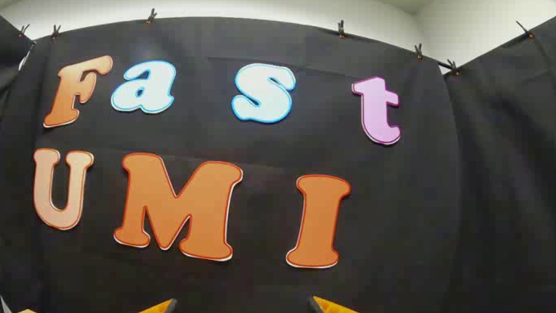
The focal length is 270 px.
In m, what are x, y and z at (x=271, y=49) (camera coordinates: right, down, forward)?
(-0.010, -0.423, 0.844)

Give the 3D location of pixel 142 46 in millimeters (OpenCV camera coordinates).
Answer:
(-453, -461, 764)

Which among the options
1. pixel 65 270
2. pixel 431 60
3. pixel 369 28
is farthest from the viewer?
pixel 369 28

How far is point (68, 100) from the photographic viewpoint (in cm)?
68.0

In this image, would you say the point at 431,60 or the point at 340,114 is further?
the point at 431,60

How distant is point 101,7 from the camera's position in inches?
34.93

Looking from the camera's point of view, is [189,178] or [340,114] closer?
[189,178]

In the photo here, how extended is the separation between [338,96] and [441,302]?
911 millimetres

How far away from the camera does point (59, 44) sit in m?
0.721

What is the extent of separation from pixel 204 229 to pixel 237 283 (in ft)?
0.646

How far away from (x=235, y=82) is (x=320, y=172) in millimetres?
400

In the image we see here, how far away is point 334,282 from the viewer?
0.677m

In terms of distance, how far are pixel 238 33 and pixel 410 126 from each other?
0.709 metres

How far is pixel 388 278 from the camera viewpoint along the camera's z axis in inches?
27.48

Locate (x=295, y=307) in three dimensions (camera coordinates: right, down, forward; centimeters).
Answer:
(6.6, 48.9, 64.2)

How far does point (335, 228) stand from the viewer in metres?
0.718

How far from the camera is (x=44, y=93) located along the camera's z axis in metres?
0.662

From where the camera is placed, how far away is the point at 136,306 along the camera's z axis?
571mm

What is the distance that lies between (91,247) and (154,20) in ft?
3.111

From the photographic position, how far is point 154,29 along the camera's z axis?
2.619 ft

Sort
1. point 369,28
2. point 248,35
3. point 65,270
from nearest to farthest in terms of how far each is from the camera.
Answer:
1. point 65,270
2. point 248,35
3. point 369,28

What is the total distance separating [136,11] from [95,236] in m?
1.107
